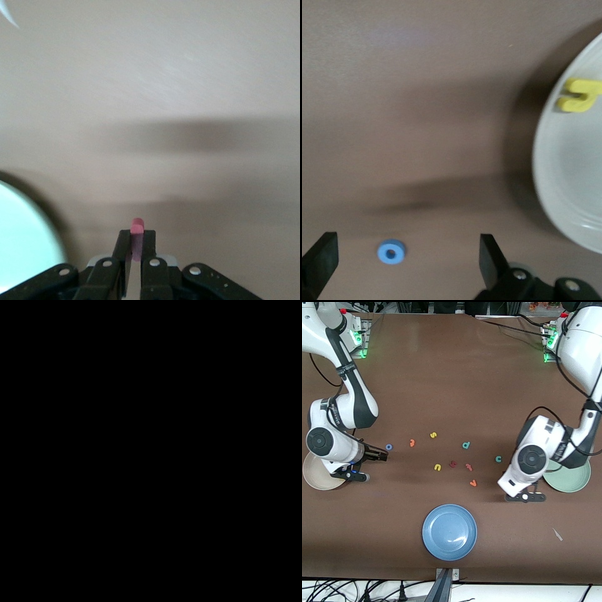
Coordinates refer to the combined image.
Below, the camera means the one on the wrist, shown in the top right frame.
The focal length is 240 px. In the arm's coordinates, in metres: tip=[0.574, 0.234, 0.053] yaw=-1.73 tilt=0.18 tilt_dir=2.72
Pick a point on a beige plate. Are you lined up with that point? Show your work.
Beige plate: pixel (587, 188)
Going straight down, the gripper lands at: (416, 198)
Gap right in the image ≈ 0.146 m
Gap up in the image ≈ 0.013 m
Image right, in the arm's axes = (cos(yaw), sin(yaw)) = (cos(-1.73), sin(-1.73)) = (-0.159, -0.987)
Image up, in the arm's axes = (-sin(yaw), cos(yaw)) = (0.987, -0.159)
Move = gap right · image right + gap up · image up = 0.146 · (-0.159, -0.987) + 0.013 · (0.987, -0.159) = (-0.010, -0.146) m
Goal = tip + move = (0.574, 0.234) + (-0.010, -0.146) = (0.564, 0.088) m
Length of the move = √((-0.010)² + (-0.146)²) = 0.146 m
Lined up (within 0.02 m)? 0.146 ≥ 0.02, so no
